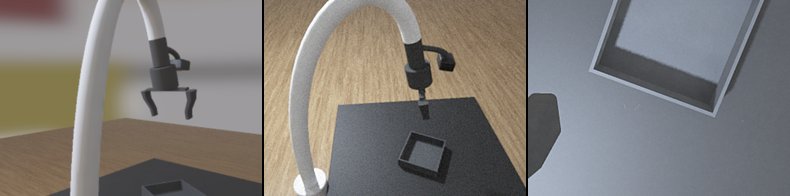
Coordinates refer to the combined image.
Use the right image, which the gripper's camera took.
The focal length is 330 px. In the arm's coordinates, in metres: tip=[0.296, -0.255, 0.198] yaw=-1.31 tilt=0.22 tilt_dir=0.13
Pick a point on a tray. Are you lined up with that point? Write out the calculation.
Tray: pixel (675, 31)
Spot straight below the gripper: (675, 42)
Error right in the image ≈ 0.001 m
Error up in the image ≈ 0.011 m
Image right, in the arm's axes = (cos(yaw), sin(yaw)) = (cos(-1.31), sin(-1.31)) = (0.258, -0.966)
Image up, in the arm's axes = (-sin(yaw), cos(yaw)) = (0.966, 0.258)
Move = error right * image right + error up * image up = 0.001 * (0.258, -0.966) + 0.011 * (0.966, 0.258) = (0.011, 0.002) m
Target = tip + move = (0.296, -0.255) + (0.011, 0.002) = (0.307, -0.253) m
Length of the move = sqrt(0.011^2 + 0.002^2) = 0.011 m
Lined up (within 0.02 m)? 0.011 < 0.02, so yes
